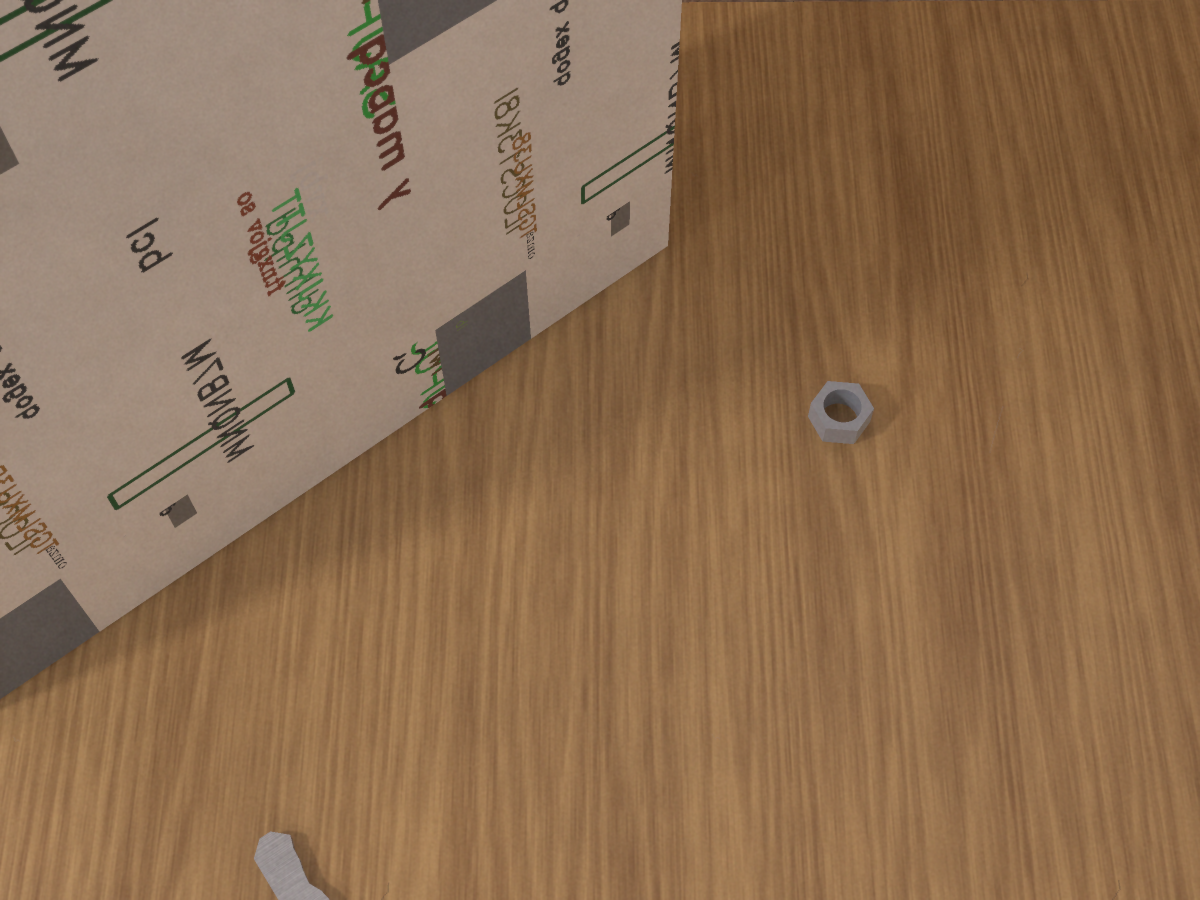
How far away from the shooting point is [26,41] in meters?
0.231

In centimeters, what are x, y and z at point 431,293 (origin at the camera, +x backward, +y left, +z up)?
(-35.3, 3.6, 3.4)

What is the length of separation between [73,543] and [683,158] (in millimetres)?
186

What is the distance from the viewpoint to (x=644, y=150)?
369 mm

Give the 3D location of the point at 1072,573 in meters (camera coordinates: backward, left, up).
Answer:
(-0.370, -0.107, -0.028)

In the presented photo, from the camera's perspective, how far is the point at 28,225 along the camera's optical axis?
25.8cm

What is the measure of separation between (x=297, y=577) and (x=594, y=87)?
12.8 centimetres

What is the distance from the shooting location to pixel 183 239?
0.285 m

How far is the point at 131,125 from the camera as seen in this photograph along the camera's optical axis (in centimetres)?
25.7

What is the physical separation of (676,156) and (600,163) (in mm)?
70

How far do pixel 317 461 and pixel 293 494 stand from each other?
10 millimetres

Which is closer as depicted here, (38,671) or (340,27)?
(340,27)

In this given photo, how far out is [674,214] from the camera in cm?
41.7

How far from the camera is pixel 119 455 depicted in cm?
32.0

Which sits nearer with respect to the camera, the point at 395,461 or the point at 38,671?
the point at 38,671

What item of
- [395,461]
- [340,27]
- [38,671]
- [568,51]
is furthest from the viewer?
[395,461]

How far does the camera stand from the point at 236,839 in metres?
0.342

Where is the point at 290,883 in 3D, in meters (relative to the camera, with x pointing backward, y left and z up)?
(-0.335, 0.064, -0.089)

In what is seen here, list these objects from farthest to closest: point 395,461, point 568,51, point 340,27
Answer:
point 395,461 > point 568,51 > point 340,27

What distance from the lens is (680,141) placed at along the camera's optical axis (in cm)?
42.9

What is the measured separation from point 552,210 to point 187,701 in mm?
134

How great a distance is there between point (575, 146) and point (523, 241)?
0.086ft
